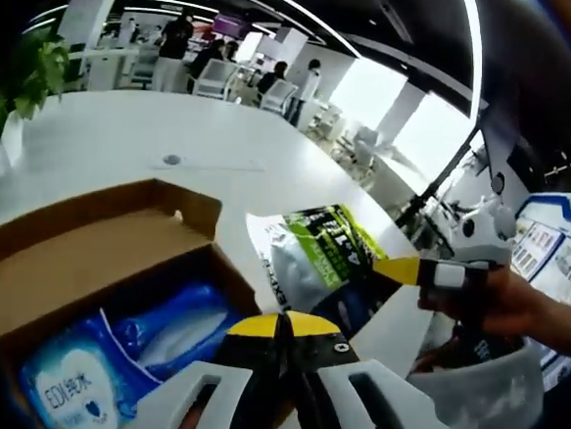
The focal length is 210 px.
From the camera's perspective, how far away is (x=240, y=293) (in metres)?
0.170

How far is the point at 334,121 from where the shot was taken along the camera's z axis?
441.7cm

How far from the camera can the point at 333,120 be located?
4.414m

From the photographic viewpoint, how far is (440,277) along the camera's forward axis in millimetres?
146

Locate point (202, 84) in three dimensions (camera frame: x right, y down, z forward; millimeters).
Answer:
(-1009, -1590, 2026)

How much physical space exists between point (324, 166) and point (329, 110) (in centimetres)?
436.3

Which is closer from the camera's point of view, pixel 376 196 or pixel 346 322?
pixel 346 322

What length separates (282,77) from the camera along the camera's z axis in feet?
9.097

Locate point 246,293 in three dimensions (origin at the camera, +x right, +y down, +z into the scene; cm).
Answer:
(-3.4, 6.7, 16.7)

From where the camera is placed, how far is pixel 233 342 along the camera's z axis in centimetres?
7.2

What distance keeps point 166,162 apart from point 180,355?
367 mm

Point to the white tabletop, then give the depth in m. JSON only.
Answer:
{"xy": [141, 134], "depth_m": 0.393}

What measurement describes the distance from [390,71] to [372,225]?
558.3 cm

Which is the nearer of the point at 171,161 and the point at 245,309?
the point at 245,309

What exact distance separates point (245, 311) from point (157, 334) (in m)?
0.083

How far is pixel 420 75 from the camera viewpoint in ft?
11.267

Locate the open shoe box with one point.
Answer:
(81, 247)

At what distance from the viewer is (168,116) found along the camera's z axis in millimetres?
522
